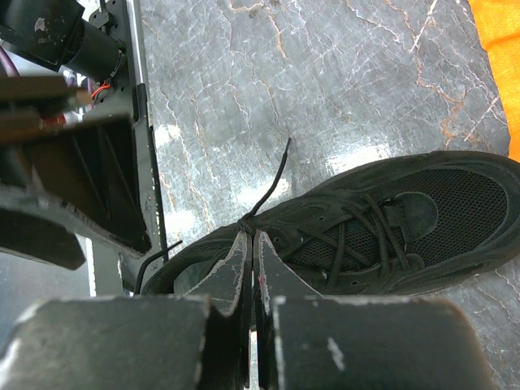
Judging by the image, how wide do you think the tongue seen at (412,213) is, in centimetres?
2.8 centimetres
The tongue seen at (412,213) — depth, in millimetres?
186 millimetres
